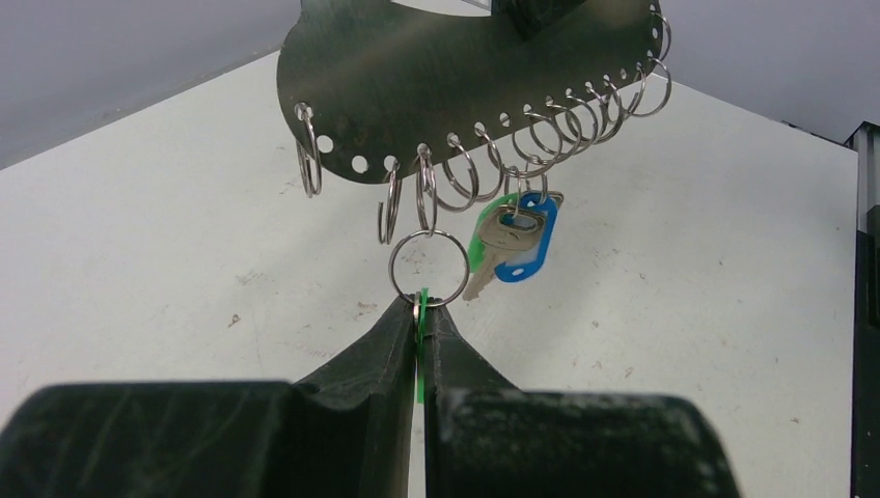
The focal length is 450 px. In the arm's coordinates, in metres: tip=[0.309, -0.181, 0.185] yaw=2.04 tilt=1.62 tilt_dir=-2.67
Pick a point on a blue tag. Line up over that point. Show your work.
Blue tag: at (515, 270)
Spot straight below the gripper: (397, 468)
Error right in the image ~ 0.039 m
Error up in the image ~ 0.032 m
Image right, in the arm's axes = (cos(yaw), sin(yaw)) = (cos(2.04), sin(2.04)) = (-0.452, 0.892)
Image up, in the arm's axes = (-sin(yaw), cos(yaw)) = (-0.892, -0.452)
Move = error right * image right + error up * image up = 0.039 * (-0.452, 0.892) + 0.032 * (-0.892, -0.452) = (-0.046, 0.020) m
Target = tip + move = (0.309, -0.181) + (-0.046, 0.020) = (0.263, -0.161) m
Distance to move = sqrt((-0.046)**2 + 0.020**2) = 0.050 m
Lined up already (within 0.02 m)? 0.050 >= 0.02, so no
